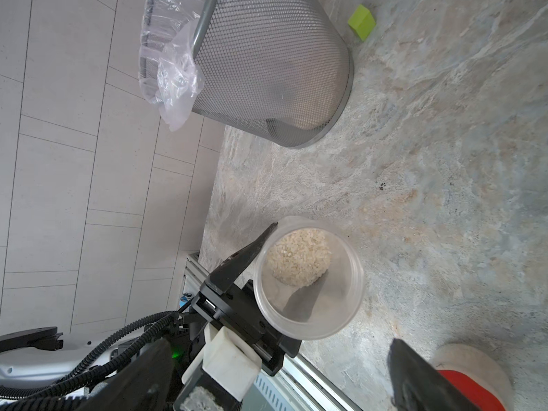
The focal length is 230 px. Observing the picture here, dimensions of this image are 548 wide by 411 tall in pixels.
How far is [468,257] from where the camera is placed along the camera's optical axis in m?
0.287

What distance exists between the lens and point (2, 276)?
53.8 cm

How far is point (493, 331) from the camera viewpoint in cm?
26.1

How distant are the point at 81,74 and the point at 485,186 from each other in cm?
80.7

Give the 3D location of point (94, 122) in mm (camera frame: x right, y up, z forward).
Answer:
(-448, 193, 591)

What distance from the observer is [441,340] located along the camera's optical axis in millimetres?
294

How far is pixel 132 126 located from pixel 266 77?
494mm

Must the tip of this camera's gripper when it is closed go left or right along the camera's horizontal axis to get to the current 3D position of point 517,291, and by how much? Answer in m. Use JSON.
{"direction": "right", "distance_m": 0.274}

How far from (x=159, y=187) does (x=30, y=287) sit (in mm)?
381

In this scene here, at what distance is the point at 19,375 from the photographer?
282 millimetres

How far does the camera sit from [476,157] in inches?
11.65

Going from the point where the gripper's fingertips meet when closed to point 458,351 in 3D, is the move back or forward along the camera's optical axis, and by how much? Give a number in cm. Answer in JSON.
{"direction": "forward", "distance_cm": 15.8}

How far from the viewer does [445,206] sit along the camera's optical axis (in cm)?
31.1

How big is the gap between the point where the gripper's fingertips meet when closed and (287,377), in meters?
0.449

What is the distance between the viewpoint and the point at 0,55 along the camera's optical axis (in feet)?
1.572

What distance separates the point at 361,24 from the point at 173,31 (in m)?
0.322

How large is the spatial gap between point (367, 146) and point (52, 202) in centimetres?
73.0

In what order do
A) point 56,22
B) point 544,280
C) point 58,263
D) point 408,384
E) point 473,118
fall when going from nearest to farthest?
1. point 408,384
2. point 544,280
3. point 473,118
4. point 56,22
5. point 58,263

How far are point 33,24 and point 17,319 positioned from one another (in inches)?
24.99

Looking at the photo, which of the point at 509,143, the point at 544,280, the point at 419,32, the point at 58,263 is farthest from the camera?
the point at 58,263

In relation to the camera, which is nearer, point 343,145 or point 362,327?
point 362,327

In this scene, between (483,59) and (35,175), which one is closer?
(483,59)

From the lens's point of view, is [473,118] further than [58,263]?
No

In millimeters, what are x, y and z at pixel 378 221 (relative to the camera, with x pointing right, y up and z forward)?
(169, -25, 372)

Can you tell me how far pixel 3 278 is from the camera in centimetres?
53.9

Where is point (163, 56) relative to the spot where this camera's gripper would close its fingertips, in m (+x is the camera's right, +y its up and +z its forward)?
(-0.118, 0.201, 0.159)

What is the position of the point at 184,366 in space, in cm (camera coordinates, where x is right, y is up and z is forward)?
(-9.2, -15.5, 23.1)
